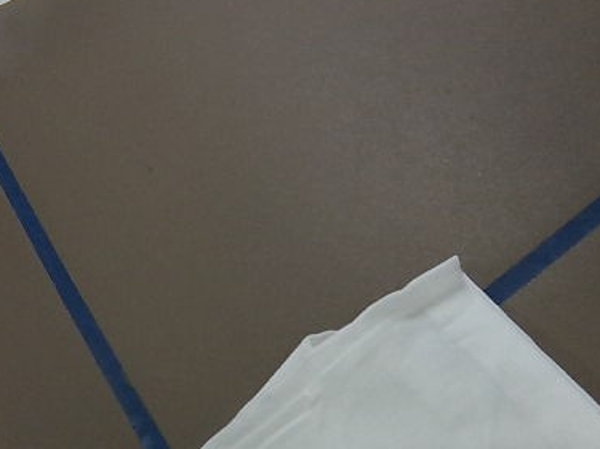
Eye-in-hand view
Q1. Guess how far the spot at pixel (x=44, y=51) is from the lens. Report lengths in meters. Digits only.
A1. 0.503

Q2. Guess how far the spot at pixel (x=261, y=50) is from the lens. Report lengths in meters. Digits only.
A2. 0.435

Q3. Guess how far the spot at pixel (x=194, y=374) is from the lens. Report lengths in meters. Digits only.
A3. 0.344

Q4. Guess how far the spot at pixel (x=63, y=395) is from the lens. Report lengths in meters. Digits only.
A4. 0.364

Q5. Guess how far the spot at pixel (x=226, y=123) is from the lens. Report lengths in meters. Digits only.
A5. 0.416

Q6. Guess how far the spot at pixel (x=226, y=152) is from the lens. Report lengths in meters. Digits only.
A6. 0.406

